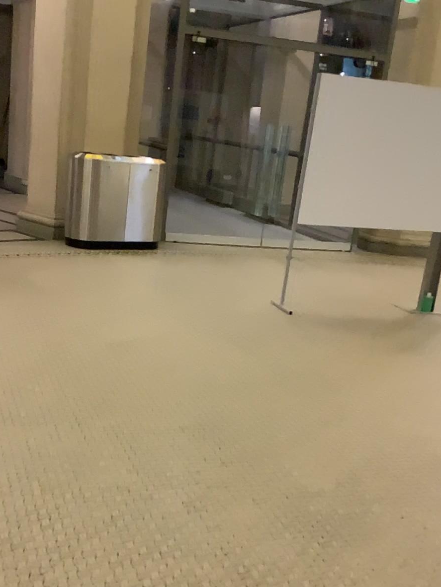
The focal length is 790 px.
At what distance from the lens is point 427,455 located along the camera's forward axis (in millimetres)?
3980

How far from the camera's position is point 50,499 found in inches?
118

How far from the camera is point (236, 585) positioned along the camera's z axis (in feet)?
8.52

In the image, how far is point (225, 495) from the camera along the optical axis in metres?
3.24

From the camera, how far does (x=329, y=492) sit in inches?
134

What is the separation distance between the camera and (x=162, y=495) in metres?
3.16

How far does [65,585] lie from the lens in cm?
245

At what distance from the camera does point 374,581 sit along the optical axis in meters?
2.73
